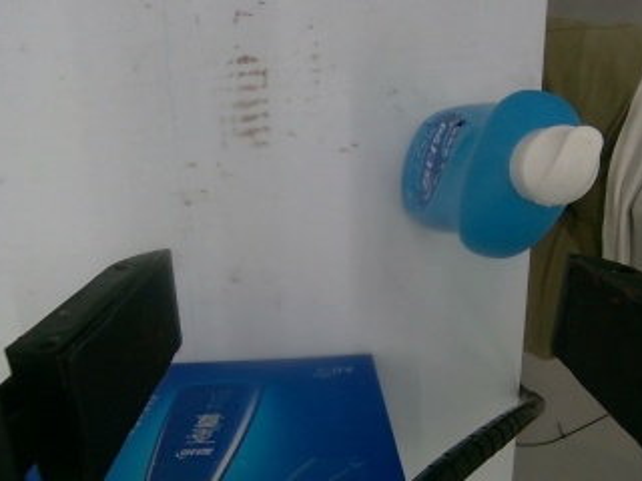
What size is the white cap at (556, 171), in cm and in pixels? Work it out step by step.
Actual span ≈ 3.1 cm
Edges: (556, 127), (556, 203)
Apparent span = 203 − 127 = 76 px
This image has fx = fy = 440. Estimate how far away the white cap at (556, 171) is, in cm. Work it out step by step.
Distance = focal length × actual span / apparent span = 440 × 3.1 / 76 = 17.9 cm
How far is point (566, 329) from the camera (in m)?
0.09
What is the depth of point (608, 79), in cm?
45.0
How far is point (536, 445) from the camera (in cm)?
115.8
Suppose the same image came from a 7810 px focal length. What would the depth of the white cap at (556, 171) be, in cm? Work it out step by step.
Distance = focal length × actual span / apparent span = 7810 × 3.1 / 76 = 318.6 cm
